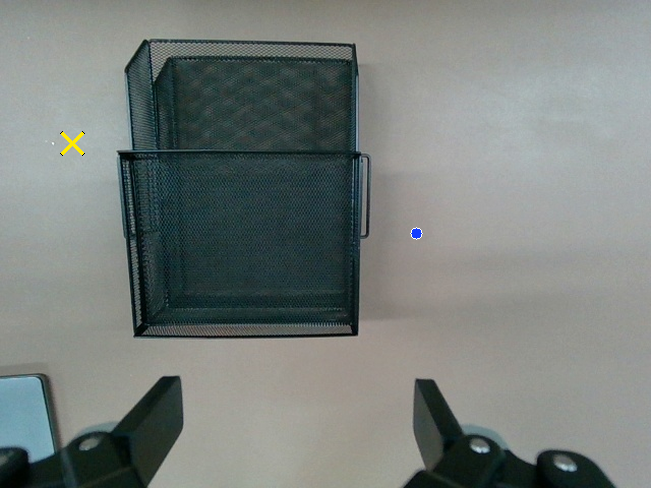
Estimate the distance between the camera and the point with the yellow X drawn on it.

about 536 millimetres

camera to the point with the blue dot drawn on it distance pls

about 575 millimetres

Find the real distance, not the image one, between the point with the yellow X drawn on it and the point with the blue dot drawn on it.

about 497 millimetres

